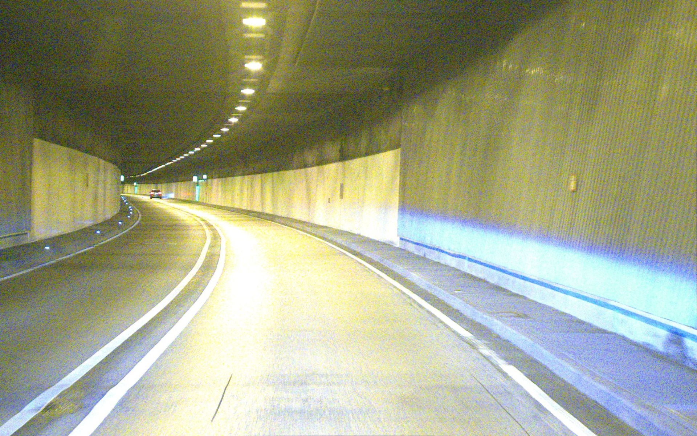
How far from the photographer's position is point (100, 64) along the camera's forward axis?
3361cm

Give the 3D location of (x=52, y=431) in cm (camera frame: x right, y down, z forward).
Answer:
(-189, 139, 799)

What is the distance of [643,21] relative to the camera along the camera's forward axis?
473 inches

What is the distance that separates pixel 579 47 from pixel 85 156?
2859 cm

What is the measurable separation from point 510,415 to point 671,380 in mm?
1553

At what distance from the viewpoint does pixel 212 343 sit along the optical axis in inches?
502

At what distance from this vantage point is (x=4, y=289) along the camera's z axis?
63.0 feet

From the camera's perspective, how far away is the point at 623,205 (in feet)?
41.3

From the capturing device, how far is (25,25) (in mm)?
24731

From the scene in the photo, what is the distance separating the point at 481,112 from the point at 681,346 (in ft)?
39.8

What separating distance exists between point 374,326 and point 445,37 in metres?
12.9

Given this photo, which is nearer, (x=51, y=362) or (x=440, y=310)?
(x=51, y=362)

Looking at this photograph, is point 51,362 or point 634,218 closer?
point 51,362

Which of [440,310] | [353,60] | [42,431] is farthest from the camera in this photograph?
[353,60]

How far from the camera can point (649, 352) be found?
36.4ft

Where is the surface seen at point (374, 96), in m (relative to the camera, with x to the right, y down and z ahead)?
(0.96, -3.94, 42.12)

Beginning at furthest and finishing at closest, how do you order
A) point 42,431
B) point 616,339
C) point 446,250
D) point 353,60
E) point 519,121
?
point 353,60, point 446,250, point 519,121, point 616,339, point 42,431

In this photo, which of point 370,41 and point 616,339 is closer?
point 616,339

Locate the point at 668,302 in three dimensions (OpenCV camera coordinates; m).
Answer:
(2.82, 0.78, 10.88)

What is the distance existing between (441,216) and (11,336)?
584 inches

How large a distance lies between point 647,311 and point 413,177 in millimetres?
20547

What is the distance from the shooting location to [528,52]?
18.1 m

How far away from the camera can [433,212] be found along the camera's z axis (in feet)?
91.6
